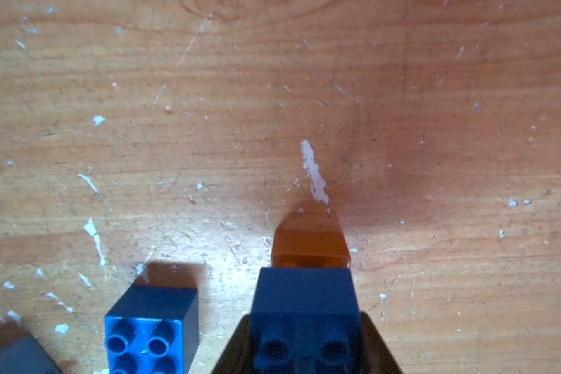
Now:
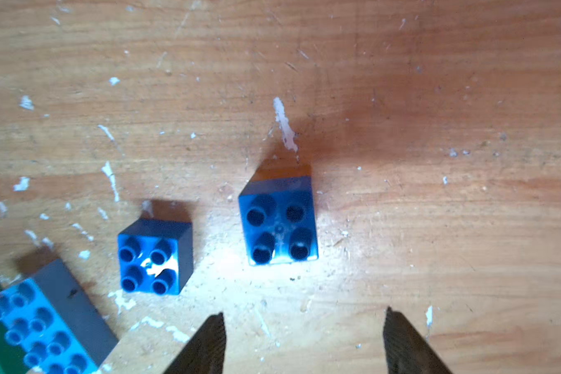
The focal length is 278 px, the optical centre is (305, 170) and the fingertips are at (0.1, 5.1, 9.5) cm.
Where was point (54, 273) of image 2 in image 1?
[22, 358]
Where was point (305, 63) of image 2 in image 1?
[341, 98]
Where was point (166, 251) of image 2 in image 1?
[167, 336]
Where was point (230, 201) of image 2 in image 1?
[244, 262]
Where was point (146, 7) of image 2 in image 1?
[139, 28]
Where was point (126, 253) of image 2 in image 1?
[116, 342]
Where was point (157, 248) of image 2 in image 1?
[156, 335]
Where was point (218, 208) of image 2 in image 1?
[230, 270]
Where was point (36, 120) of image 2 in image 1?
out of view
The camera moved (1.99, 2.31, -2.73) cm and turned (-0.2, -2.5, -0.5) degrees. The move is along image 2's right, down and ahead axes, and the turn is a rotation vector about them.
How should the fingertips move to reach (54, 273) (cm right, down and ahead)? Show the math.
Match in image 1: (22, 358)
Lens distortion: small
Corrected for the turn = (22, 358) rotated by (0.2, 2.5, 0.5) degrees = (45, 346)
Parallax in y = 346 - 273 = 73 px
Pixels from centre = 346 - 170 = 176 px
Depth = (focal length * move down - pixels from centre * move ahead) / parallax = (278 * 2.31 - 176 * (-2.73)) / 73 = (642.18 - (-480.48)) / 73 = 1122.66 / 73 = 15.4 cm
Right of the camera: about -13.9 cm
Down from the camera: about 5.3 cm
Offset = (right, down, depth) - fingertips = (-13.9, 5.3, 15.4) - (0.1, 5.1, 9.5) = (-14.0, 0.2, 5.9) cm
Between the fingers? no
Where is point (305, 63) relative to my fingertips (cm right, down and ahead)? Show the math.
Match in image 1: (341, 98)
Lens distortion: small
Corrected for the turn = (341, 98) rotated by (0.2, 2.5, 0.5) degrees = (354, 97)
Parallax in x = 354 - 305 = 49 px
Pixels from centre = 354 - 305 = 49 px
Depth = (focal length * move right - pixels from centre * move ahead) / parallax = (278 * 1.99 - 49 * (-2.73)) / 49 = (553.22 - (-133.77)) / 49 = 686.99 / 49 = 14.0 cm
Right of the camera: about 0.0 cm
Down from the camera: about -5.0 cm
Offset = (right, down, depth) - fingertips = (0.0, -5.0, 14.0) - (0.1, 5.1, 9.5) = (-0.1, -10.1, 4.5) cm
Between the fingers? no
